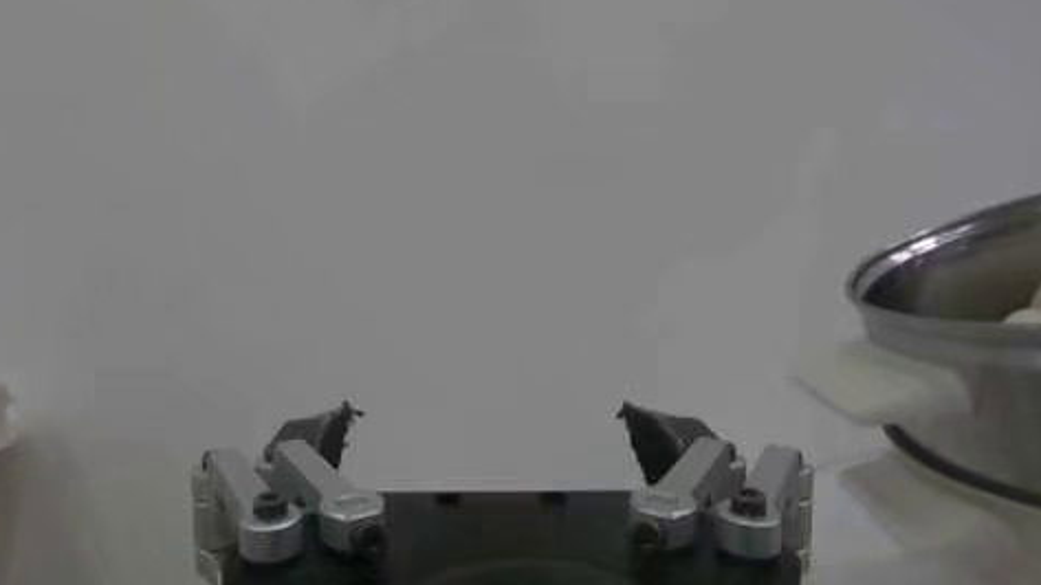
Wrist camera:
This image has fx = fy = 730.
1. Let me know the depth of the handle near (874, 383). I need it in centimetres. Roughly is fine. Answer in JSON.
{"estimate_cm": 32}
